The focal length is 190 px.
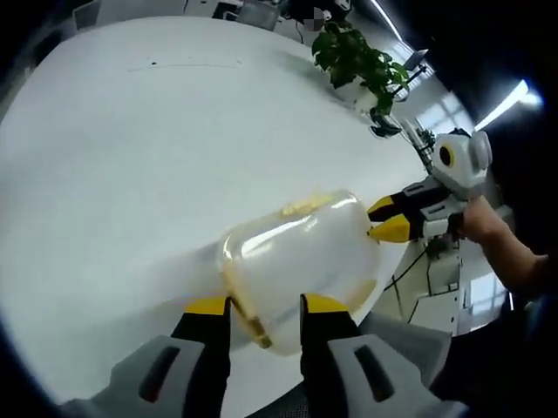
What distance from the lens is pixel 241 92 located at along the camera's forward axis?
0.937 feet

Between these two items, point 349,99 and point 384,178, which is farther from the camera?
point 349,99

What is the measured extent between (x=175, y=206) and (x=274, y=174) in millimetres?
138

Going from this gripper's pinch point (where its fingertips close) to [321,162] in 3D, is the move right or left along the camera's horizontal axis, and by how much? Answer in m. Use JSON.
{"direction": "right", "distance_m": 0.086}

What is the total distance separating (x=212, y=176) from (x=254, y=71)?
31.3 centimetres

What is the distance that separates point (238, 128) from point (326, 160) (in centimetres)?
17.2

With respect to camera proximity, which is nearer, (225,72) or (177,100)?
(177,100)

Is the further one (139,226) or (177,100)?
(177,100)

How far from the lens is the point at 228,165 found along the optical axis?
22.2cm

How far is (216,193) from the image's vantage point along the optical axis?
7.93 inches

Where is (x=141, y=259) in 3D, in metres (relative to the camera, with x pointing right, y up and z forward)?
(-0.127, -0.047, 0.138)

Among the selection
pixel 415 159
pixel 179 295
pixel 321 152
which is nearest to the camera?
pixel 179 295

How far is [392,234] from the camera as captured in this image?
0.17m

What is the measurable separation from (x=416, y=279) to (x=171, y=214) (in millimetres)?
3161

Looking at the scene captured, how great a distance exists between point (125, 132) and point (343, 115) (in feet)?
1.74

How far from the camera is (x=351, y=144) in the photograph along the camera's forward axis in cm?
41.5

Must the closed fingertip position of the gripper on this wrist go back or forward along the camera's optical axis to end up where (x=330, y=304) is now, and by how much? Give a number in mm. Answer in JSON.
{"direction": "back", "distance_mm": 25}

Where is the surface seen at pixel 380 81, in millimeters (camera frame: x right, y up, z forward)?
(333, 408, 402)

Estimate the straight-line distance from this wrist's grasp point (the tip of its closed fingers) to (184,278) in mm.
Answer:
90

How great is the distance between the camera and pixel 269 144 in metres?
0.27

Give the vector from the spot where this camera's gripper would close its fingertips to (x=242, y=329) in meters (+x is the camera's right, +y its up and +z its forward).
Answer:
(-0.031, -0.073, 0.038)

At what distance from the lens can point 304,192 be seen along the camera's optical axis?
0.887ft

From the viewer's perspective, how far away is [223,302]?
0.10 m

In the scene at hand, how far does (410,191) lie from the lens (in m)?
0.20

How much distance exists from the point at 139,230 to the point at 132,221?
0.038ft

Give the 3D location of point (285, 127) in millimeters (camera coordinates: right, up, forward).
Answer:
(19, 148, 304)

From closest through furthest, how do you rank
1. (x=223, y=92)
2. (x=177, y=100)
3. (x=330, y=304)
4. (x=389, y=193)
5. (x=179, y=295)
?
(x=330, y=304), (x=179, y=295), (x=177, y=100), (x=223, y=92), (x=389, y=193)
